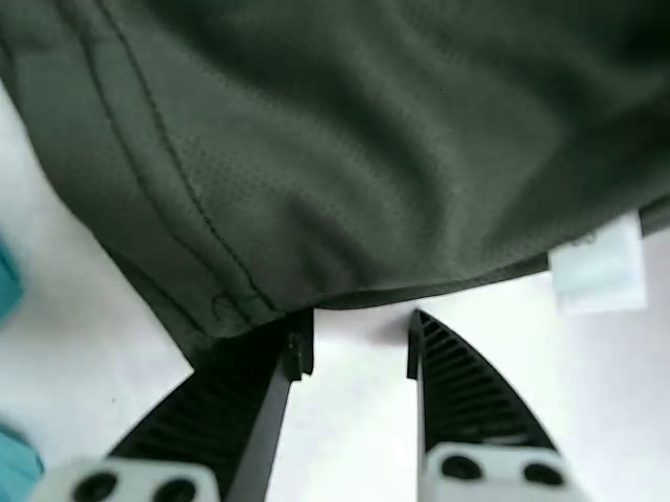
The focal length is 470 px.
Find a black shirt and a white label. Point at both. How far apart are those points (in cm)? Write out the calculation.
Black shirt: pixel (367, 136), depth: about 10.0 cm
White label: pixel (597, 273), depth: about 11.3 cm
Offset in the image plane: about 6.3 cm
Depth offset = 11.3 - 10.0 = 1.3 cm
Straight-line distance = sqrt(offset in the image plane^2 + depth offset^2) = sqrt(6.3^2 + 1.3^2) = 6.4 cm
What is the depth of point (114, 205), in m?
0.102
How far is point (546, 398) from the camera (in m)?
0.133
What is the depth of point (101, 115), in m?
0.097
